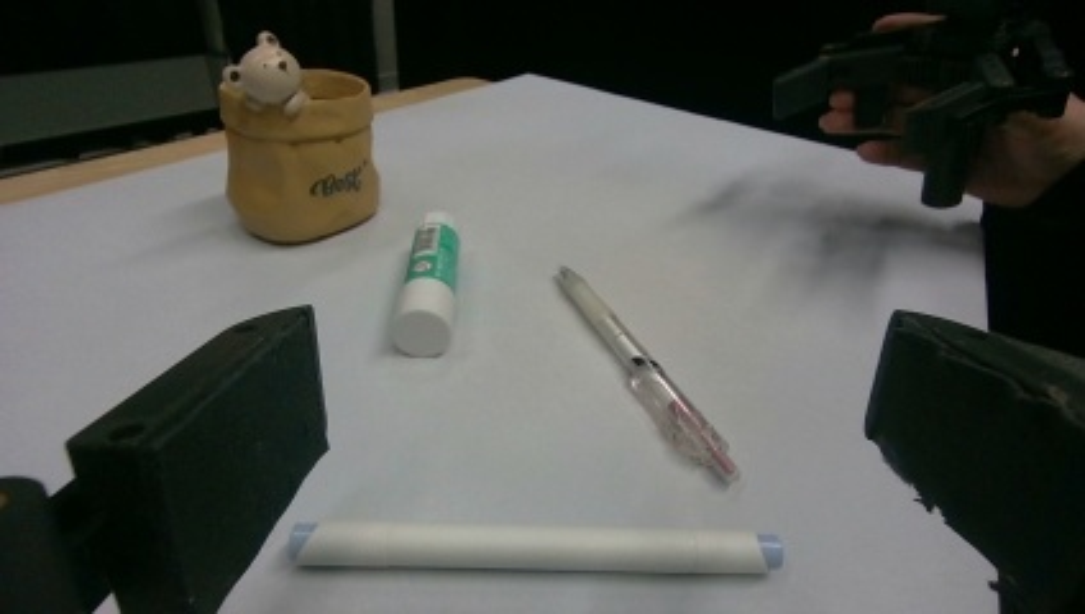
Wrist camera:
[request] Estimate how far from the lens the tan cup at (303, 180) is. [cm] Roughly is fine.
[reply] About 29 centimetres.
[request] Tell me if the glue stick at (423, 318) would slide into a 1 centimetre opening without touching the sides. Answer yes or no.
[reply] No.
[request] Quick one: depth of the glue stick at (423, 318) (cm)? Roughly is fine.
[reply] About 23 centimetres.
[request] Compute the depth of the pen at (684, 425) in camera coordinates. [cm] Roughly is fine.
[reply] About 21 centimetres.
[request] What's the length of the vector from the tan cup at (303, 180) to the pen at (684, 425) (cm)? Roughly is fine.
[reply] About 23 centimetres.
